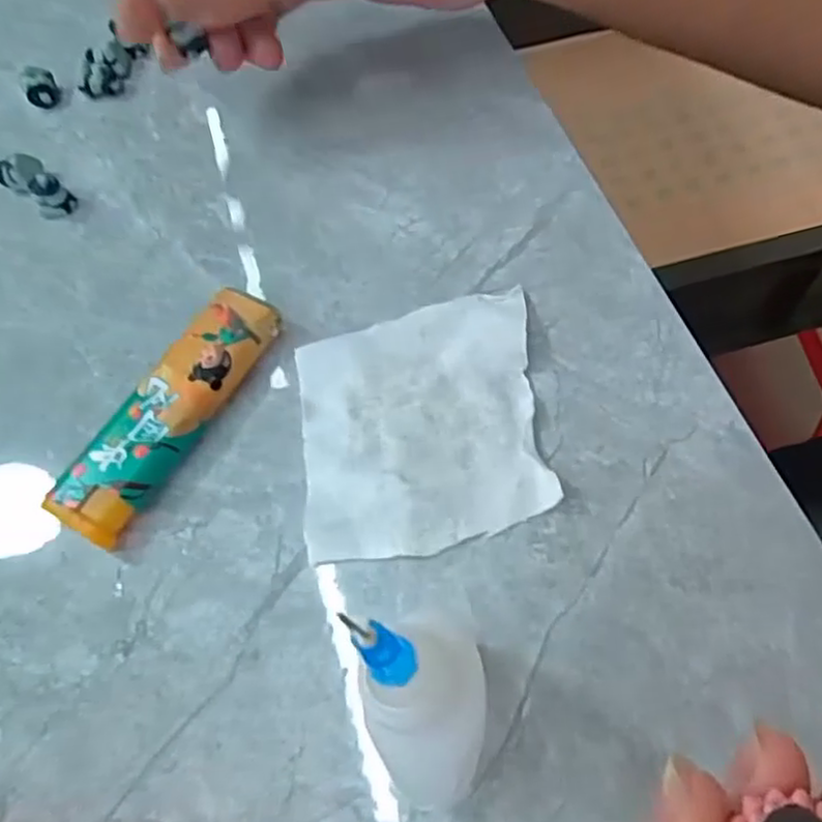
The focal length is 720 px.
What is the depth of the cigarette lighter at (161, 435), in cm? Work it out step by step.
Opposite edges: (255, 298), (74, 530)
Actual size ≈ 8.1 cm
Size in pixels = sqrt((255 - 74)^2 + (530 - 298)^2) = 294 px
Distance from the camera = focal length * actual size / size in pixels = 720 * 8.1 / 294 = 19.8 cm
